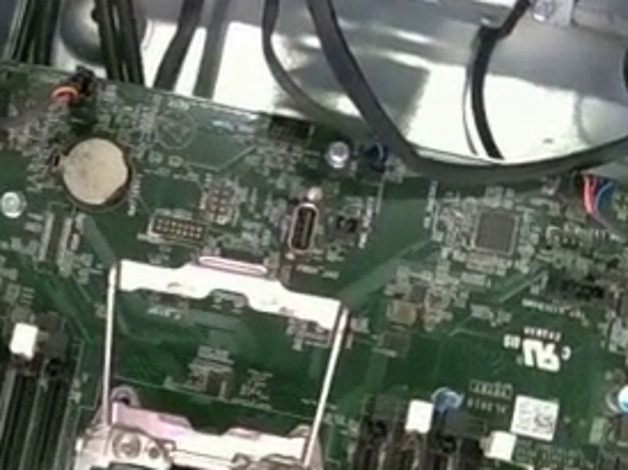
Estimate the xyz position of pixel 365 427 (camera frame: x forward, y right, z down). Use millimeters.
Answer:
(268, 15, 57)

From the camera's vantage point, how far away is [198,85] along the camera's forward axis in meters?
0.300

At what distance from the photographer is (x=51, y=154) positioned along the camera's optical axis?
0.890 ft

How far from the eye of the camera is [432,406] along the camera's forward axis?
0.257 m

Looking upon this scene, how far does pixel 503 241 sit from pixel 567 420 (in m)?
0.057

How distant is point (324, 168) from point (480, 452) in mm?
97

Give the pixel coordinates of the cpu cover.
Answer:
(173, 280)

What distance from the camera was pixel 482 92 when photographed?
0.296m

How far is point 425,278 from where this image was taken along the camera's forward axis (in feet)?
0.920

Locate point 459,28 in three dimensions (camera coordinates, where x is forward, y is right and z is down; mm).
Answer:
(307, 47, -66)

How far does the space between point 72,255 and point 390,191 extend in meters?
0.099

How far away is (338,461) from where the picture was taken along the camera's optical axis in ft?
0.881

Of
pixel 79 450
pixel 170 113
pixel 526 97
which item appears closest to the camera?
pixel 79 450

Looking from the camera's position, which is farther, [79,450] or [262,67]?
[262,67]

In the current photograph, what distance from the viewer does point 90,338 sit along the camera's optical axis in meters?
0.269

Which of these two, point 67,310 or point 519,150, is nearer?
point 67,310

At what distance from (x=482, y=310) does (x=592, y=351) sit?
3.5 cm

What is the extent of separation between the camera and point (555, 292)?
0.927 feet
